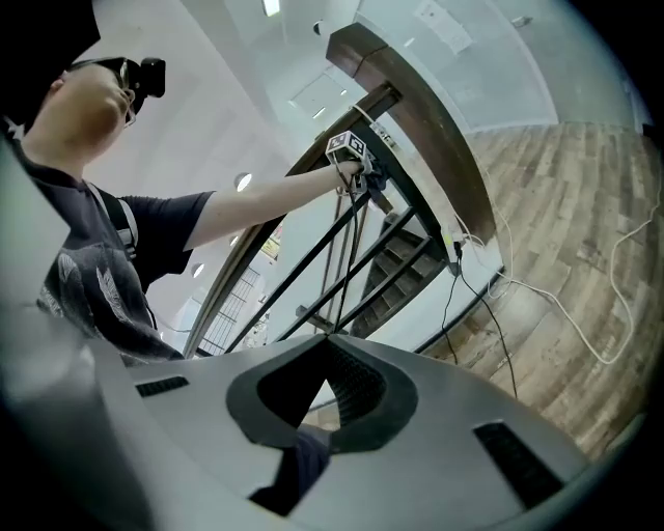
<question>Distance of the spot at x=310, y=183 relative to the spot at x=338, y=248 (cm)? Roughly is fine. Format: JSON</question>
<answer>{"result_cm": 180}</answer>
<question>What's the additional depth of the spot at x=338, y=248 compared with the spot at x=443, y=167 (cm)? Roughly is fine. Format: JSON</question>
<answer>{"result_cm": 166}</answer>
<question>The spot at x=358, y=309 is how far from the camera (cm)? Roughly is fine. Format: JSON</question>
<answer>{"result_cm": 74}</answer>
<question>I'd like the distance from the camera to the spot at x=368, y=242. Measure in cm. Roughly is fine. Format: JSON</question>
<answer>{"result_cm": 211}</answer>
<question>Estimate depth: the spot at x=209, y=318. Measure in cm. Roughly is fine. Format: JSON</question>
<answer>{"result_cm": 65}</answer>
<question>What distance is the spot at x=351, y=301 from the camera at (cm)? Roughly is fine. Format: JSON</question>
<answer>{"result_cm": 254}</answer>
